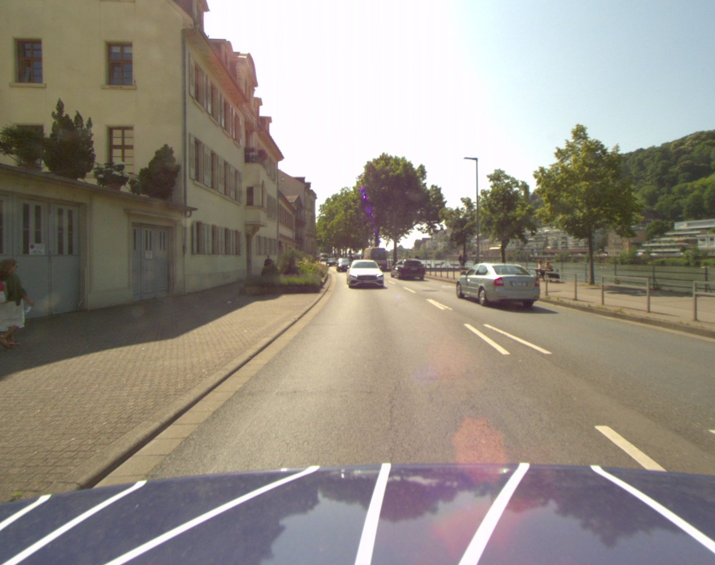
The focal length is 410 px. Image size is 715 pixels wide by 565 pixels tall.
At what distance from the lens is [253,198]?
1180 inches

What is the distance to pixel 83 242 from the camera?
12.5 meters

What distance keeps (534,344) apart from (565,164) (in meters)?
14.6

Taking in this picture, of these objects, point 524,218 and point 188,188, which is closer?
point 188,188

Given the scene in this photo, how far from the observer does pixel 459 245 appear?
1699 inches

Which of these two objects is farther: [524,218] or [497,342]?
[524,218]

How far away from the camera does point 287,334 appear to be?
9.15 meters

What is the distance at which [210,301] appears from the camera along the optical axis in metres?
16.5

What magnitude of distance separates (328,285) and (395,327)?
1346 cm

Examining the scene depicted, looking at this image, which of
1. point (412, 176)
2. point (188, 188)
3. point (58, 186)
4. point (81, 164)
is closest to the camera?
point (58, 186)

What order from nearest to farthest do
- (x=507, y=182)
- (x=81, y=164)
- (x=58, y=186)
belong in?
(x=58, y=186) < (x=81, y=164) < (x=507, y=182)

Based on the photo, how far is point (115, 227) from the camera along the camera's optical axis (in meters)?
13.6

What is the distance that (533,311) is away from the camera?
11924 mm

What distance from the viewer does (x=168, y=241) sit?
54.9 feet

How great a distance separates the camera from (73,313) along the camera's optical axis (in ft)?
40.9

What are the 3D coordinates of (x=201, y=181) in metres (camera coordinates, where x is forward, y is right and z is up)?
(19.66, -7.25, 4.79)

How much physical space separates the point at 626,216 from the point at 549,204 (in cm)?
339

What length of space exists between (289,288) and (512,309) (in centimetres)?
963

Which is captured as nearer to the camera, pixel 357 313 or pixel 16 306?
pixel 16 306

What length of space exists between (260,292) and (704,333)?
15.1 meters

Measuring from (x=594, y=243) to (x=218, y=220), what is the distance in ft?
63.0

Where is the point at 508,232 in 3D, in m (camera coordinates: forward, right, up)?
(28.79, 11.14, 3.68)

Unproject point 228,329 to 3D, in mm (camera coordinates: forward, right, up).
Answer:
(9754, -2919, -1063)
